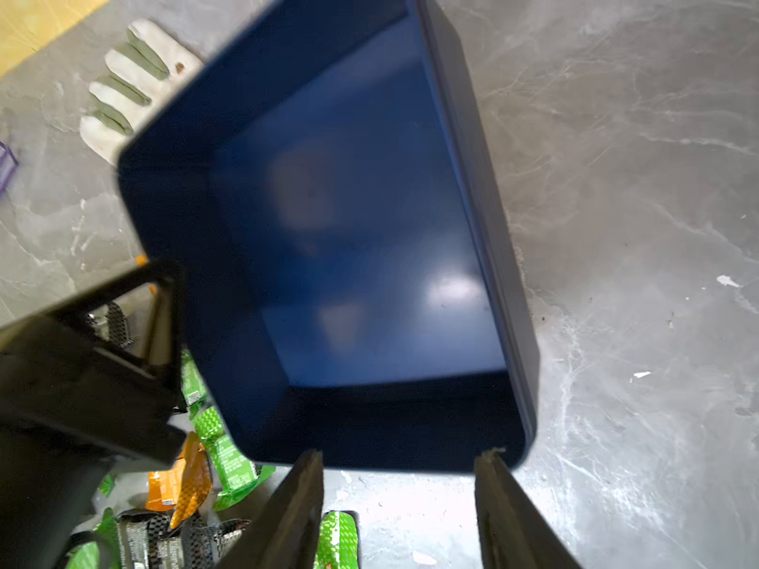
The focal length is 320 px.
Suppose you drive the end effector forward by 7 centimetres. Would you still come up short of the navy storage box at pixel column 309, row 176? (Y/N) Y.
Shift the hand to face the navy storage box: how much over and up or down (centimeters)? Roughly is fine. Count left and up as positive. [6, 5]
